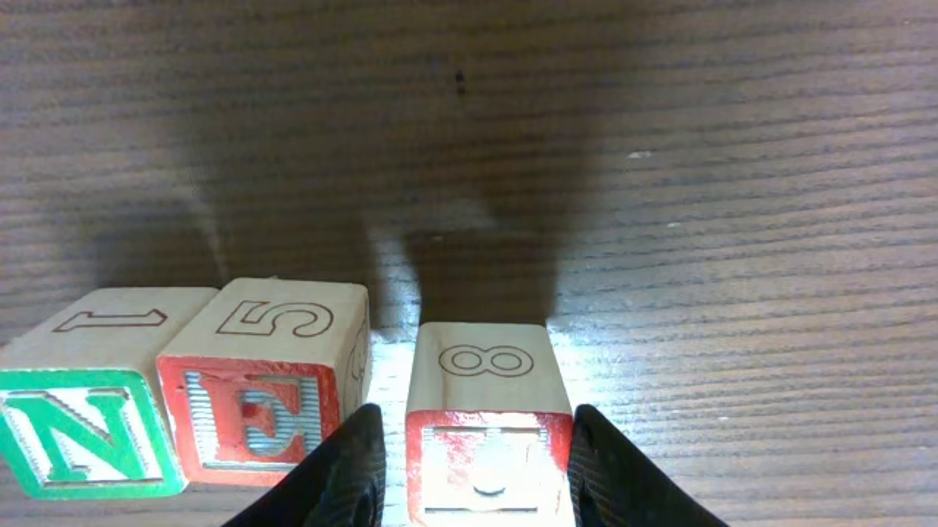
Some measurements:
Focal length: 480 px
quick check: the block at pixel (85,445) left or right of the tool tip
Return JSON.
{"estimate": "left"}
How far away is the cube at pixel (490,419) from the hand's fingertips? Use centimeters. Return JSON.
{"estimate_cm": 1.6}
